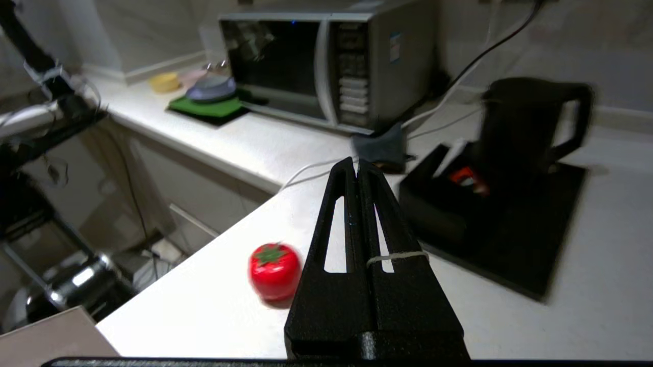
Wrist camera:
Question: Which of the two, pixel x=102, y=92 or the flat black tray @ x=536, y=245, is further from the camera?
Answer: pixel x=102, y=92

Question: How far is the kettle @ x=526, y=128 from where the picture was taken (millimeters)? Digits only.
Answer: 527

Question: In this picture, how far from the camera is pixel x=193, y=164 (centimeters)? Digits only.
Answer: 98.8

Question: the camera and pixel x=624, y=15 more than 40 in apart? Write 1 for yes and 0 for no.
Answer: 0

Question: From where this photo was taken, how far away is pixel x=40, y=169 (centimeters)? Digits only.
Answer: 118.5

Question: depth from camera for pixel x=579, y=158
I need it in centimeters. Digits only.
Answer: 67.7

